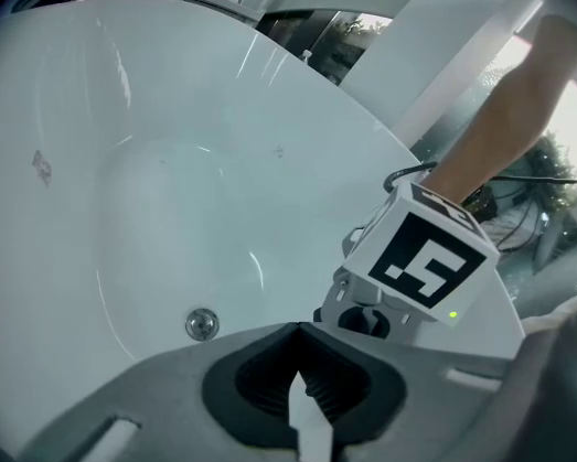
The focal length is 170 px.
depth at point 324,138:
33.6cm
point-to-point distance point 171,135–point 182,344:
70.6cm
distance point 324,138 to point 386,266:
33.5cm
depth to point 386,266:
8.8cm
